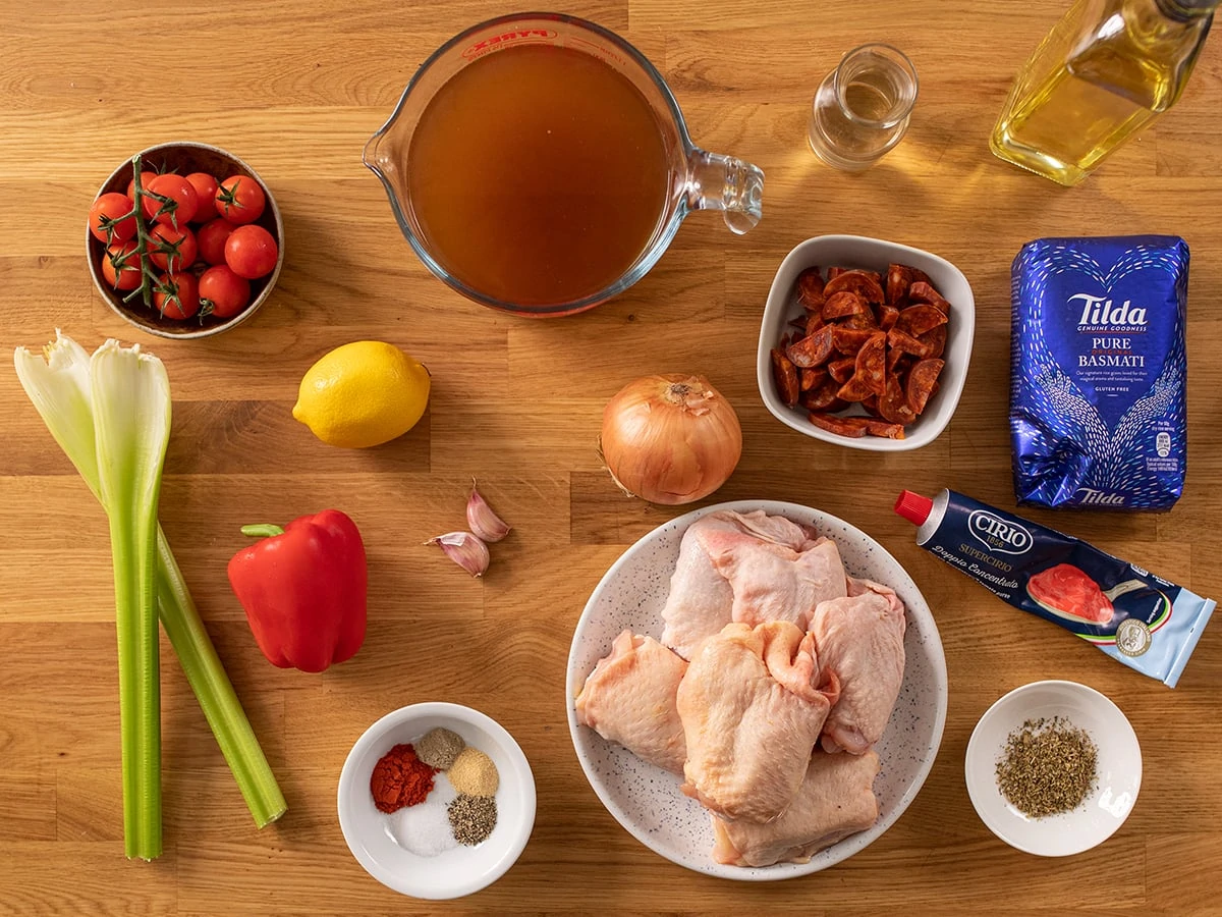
- How far should the jaws open to grab the small white bowl of spices seen at (436, 801)? Tell me briefly.
- It's about 10.5 cm across.
- Hey, how wide's the white bowl of chorizo seen at (867, 341)? Tell me briefly.
- Something like 11.3 cm.
- Is the speckled ceramic plate seen at (659, 790)'s width under 30 cm? Return a boolean.
- True
- Ignore everything else; how wide is the glass measuring jug seen at (548, 164)? Tell me briefly.
- Close to 19.8 cm.
